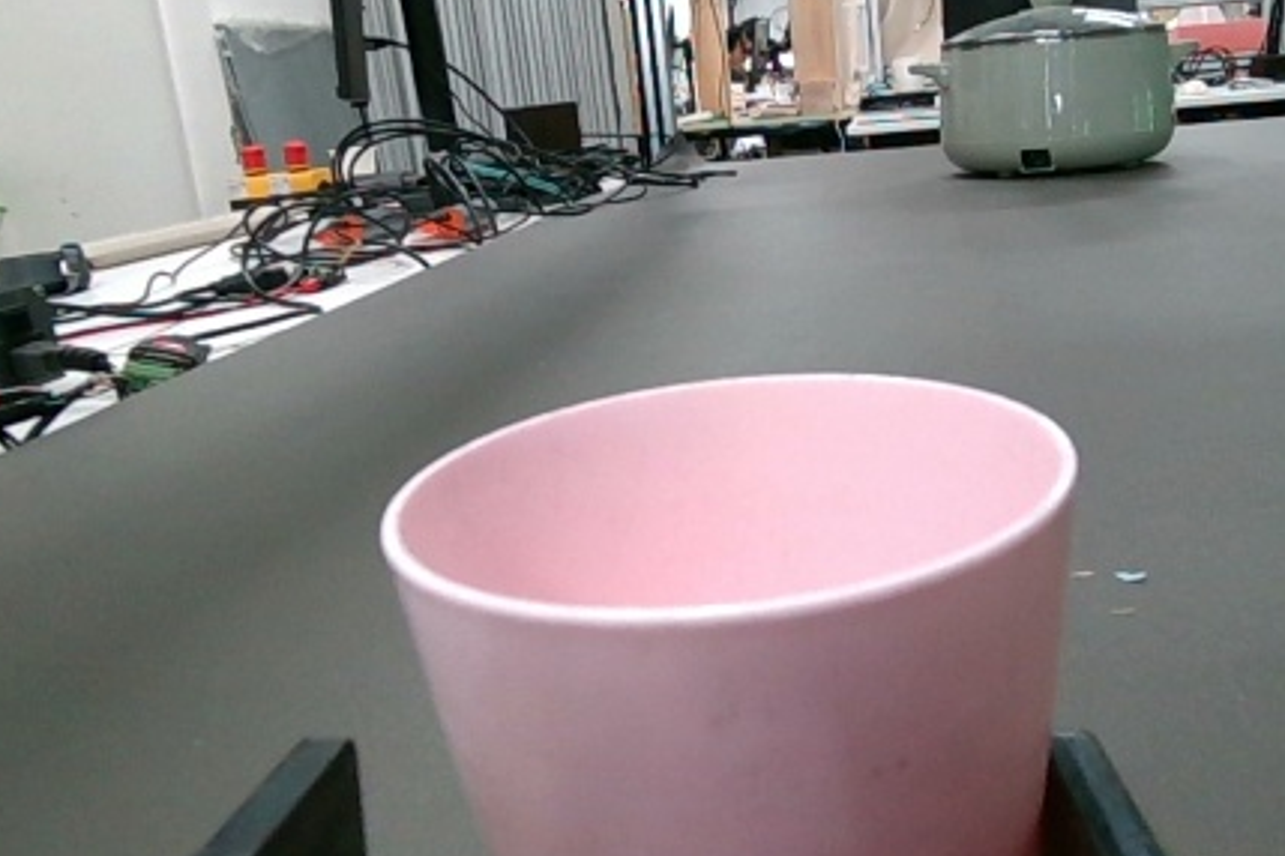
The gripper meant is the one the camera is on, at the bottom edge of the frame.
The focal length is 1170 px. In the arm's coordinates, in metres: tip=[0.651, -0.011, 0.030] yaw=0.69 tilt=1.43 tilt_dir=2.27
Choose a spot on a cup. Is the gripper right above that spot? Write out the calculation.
Cup: pixel (744, 758)
Going straight down, the gripper lands at: (706, 816)
Offset right in the image ≈ 0.012 m
Offset up in the image ≈ -0.055 m, ignoring height (the point only appears above the landing spot because of the viewpoint)
Image right, in the arm's axes = (cos(yaw), sin(yaw)) = (cos(0.69), sin(0.69)) = (0.771, 0.637)
Image up, in the arm's axes = (-sin(yaw), cos(yaw)) = (-0.637, 0.771)
Move = offset right × image right + offset up × image up = 0.012 × (0.771, 0.637) + (-0.055) × (-0.637, 0.771) = (0.044, -0.035) m
Target = tip + move = (0.651, -0.011) + (0.044, -0.035) = (0.695, -0.046) m
Distance to move = √(0.044² + (-0.035)²) = 0.056 m
Lined up (within 0.02 m)? 0.056 ≥ 0.02, so no
